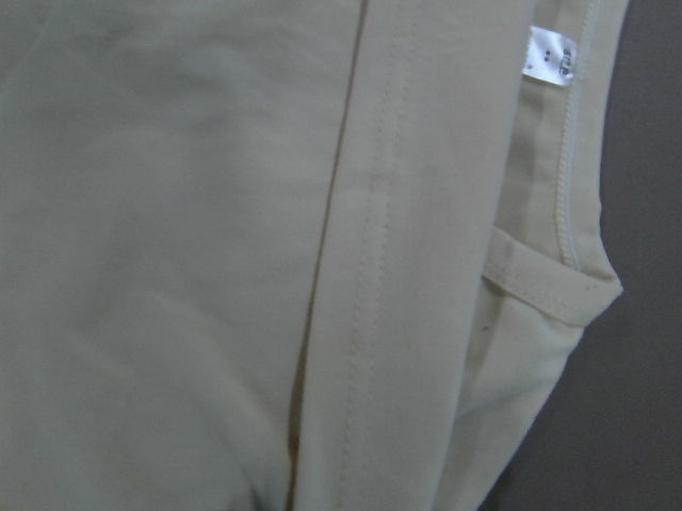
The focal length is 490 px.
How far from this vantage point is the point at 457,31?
177 millimetres

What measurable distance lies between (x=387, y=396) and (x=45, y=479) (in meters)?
0.105

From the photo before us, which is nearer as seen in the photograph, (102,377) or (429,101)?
(102,377)

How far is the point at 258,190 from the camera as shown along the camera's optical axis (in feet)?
0.529

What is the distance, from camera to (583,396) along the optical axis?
17.3cm

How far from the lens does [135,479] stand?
149mm

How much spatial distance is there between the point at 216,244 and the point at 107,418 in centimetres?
6.3

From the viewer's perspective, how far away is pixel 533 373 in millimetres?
167

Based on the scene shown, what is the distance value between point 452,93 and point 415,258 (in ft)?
0.200

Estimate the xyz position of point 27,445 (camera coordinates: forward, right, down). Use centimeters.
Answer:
(14.7, -9.5, 5.8)

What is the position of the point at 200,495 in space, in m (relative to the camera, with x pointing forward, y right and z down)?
(0.150, -0.043, 0.074)

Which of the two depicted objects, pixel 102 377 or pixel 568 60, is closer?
pixel 102 377

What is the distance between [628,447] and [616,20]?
162 millimetres

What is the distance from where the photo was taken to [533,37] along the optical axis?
0.187 m

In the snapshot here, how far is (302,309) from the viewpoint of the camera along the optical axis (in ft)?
0.526

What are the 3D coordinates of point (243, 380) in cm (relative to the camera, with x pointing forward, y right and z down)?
(15.5, -3.1, 4.0)

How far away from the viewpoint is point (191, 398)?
15.2 cm

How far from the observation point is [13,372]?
151mm

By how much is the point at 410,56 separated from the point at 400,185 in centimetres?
4.8

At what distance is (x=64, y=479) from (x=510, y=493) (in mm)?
142
